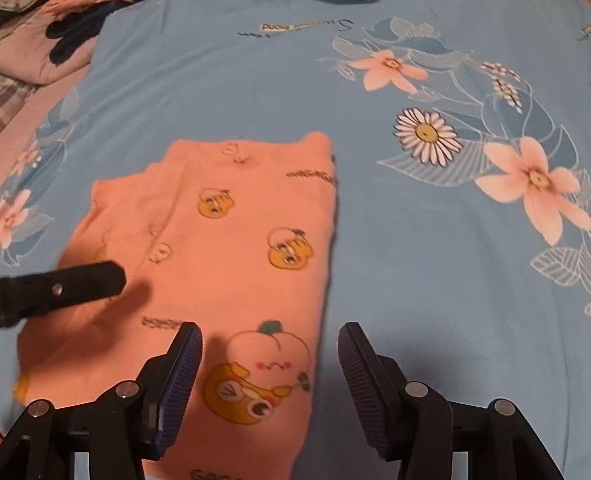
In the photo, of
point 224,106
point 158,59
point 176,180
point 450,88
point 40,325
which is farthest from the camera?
point 158,59

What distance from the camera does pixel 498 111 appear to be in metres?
0.239

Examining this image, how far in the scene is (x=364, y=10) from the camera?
0.407 meters

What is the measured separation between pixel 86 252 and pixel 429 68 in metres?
0.381

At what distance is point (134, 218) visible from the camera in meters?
0.211

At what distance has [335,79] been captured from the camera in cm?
30.7

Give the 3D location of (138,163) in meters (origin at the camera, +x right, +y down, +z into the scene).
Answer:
(-0.159, -0.080, 0.289)

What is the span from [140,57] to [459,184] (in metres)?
0.568

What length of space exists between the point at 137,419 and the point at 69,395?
0.104 metres

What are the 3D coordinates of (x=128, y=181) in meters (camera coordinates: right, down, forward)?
(-0.142, -0.052, 0.242)

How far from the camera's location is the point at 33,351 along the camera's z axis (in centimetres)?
13.9

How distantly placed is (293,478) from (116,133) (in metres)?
0.400

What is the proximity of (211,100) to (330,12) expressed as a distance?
0.281 m

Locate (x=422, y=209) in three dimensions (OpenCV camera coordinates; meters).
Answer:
(0.087, -0.021, 0.204)

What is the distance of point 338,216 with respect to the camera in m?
0.210

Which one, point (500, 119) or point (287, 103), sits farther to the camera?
point (287, 103)

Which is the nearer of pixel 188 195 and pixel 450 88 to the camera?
pixel 188 195

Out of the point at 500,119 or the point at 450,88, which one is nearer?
the point at 500,119

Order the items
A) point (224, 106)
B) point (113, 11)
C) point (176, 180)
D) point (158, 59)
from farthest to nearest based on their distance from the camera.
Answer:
point (113, 11)
point (158, 59)
point (224, 106)
point (176, 180)

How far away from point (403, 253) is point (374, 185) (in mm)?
59

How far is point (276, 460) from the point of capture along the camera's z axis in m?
0.103

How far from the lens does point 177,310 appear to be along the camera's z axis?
0.493 ft

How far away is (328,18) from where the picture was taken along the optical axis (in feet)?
1.337
